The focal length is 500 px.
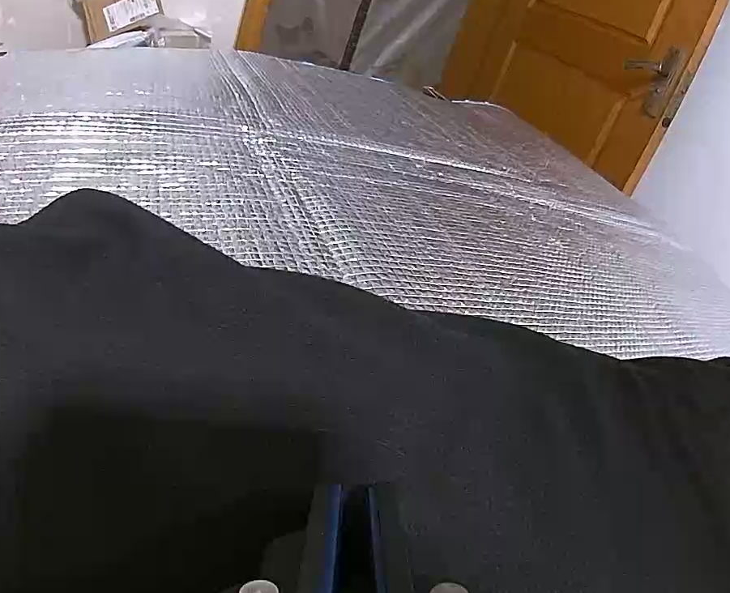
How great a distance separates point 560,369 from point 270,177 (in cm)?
18.3

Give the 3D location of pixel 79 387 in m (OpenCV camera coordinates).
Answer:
(-0.069, 0.020, 0.105)

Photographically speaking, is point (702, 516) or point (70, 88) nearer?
point (702, 516)

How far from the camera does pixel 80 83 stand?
33.7cm

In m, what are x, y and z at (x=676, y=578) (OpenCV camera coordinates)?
(0.097, 0.082, 0.111)

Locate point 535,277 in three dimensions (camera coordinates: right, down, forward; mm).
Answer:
(96, -12, 271)

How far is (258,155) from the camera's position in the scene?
288mm

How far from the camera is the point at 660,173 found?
3.399ft

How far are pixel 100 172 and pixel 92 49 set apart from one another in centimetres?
34.9

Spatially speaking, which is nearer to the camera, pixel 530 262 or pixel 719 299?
pixel 530 262

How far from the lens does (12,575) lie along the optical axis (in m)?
0.071

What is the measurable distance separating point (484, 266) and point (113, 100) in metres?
0.285

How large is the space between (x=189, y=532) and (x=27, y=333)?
0.069 meters

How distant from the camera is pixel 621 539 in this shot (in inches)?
4.67

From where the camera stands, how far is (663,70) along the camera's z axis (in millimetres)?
908

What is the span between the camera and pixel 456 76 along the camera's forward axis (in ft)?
5.621

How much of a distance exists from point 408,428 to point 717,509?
0.124 meters

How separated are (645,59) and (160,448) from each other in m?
1.265

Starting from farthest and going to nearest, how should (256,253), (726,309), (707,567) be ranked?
(726,309)
(256,253)
(707,567)

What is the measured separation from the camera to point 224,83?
406 millimetres

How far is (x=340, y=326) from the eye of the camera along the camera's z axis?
15.1cm

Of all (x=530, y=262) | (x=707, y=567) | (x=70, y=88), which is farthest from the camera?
(x=70, y=88)

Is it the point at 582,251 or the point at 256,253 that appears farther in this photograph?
the point at 582,251
